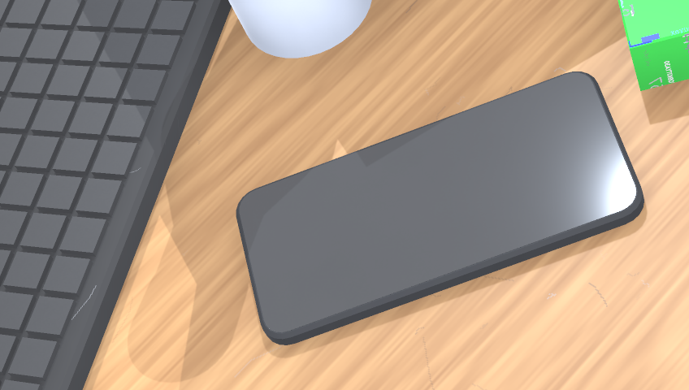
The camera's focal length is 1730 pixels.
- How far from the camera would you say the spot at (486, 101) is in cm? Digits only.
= 70.6
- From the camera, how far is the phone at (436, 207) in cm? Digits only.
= 67.3
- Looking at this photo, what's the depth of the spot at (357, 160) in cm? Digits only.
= 69.8
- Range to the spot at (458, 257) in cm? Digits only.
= 65.7
